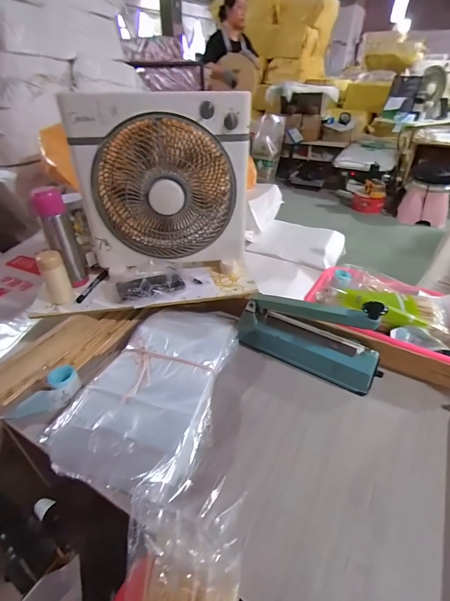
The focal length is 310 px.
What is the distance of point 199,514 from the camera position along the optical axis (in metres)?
0.42

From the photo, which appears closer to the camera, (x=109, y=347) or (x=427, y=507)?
(x=427, y=507)

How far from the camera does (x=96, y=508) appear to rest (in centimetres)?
73.4

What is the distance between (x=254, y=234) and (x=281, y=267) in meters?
0.28

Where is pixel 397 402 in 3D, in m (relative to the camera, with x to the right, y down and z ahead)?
(0.338, 0.201, 0.618)

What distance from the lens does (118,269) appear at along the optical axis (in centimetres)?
81.7

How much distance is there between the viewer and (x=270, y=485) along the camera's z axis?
1.650ft

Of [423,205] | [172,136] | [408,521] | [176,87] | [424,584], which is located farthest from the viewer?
[423,205]

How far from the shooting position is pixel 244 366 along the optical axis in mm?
689

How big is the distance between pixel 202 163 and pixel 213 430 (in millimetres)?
566

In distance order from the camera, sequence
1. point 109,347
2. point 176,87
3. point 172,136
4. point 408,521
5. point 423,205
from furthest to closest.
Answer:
point 423,205
point 176,87
point 109,347
point 172,136
point 408,521

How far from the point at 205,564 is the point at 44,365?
505 millimetres

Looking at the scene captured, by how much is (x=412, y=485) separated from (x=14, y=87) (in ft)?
5.60

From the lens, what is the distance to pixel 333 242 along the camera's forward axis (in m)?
1.53

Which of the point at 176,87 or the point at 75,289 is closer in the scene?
the point at 75,289

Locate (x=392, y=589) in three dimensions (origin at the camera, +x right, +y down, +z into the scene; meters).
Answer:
(0.215, 0.370, 0.403)

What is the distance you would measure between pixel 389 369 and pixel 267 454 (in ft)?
1.15

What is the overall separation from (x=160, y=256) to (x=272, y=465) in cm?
56.1

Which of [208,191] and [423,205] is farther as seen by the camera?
[423,205]

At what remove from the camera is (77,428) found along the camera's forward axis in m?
0.54

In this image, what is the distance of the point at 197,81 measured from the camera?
2.17 metres

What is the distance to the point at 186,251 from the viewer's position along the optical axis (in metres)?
0.86

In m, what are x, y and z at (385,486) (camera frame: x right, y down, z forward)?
(0.255, 0.295, 0.498)
